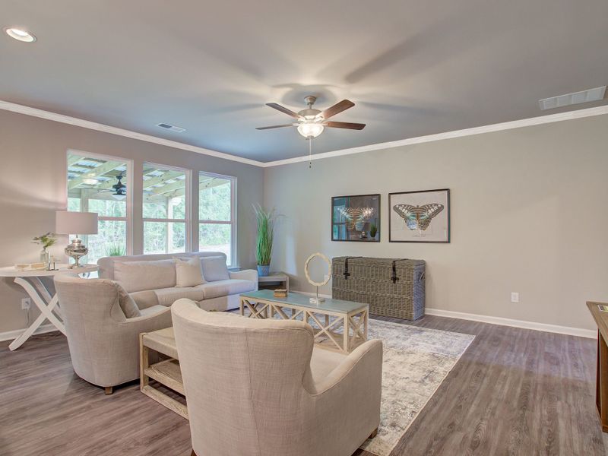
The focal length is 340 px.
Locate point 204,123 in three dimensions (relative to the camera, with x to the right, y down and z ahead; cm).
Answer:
(-131, -138, 447)

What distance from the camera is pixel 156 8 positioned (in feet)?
7.16

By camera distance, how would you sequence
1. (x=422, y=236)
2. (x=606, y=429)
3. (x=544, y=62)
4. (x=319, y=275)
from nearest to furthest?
(x=606, y=429), (x=544, y=62), (x=422, y=236), (x=319, y=275)

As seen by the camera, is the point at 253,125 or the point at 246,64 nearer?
the point at 246,64

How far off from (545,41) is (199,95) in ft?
10.0

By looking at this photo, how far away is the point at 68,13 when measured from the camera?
7.29ft

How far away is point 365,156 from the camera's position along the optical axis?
565 cm

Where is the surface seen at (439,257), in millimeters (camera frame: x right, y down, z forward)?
(1983, 428, 4957)

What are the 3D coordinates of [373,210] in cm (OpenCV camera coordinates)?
(114, -29, 557)

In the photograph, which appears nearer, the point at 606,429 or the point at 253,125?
the point at 606,429

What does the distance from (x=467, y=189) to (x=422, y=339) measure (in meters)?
2.22

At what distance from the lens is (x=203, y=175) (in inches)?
234

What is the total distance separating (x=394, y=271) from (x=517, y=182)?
1.96 meters

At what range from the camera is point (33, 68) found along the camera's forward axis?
9.71ft

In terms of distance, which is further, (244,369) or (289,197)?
(289,197)

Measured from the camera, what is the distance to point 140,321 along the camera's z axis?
105 inches

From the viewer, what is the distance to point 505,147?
175 inches

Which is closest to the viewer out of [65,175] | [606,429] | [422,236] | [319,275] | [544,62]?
[606,429]

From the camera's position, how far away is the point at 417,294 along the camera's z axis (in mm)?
4758

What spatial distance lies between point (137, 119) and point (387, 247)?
4.01 meters

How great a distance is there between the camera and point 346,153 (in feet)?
19.2

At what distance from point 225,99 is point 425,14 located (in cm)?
217

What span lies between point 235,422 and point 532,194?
4456 mm
